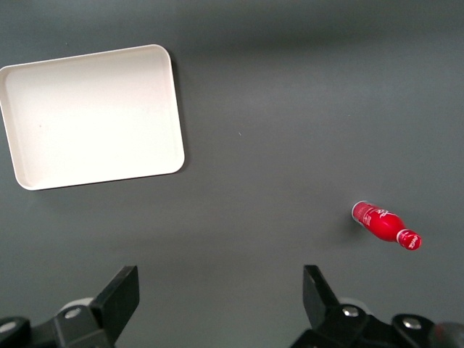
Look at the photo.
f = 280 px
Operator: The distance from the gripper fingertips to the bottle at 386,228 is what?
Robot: 409 millimeters
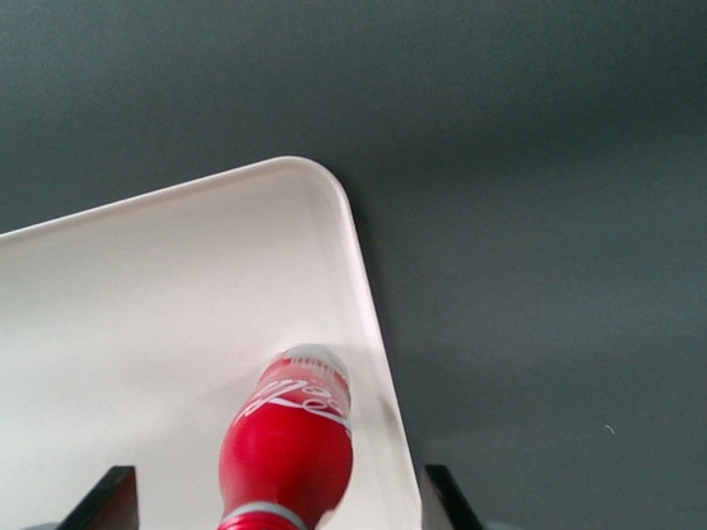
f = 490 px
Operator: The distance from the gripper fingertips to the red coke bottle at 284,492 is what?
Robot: 13 millimeters
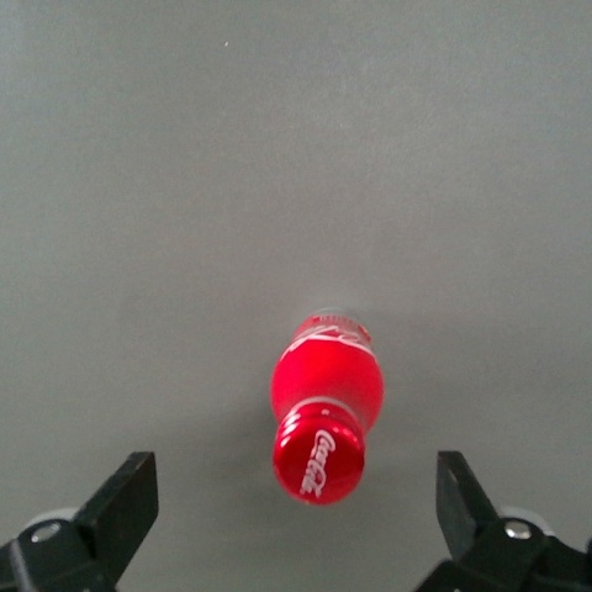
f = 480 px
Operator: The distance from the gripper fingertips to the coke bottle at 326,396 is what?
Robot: 27 millimeters
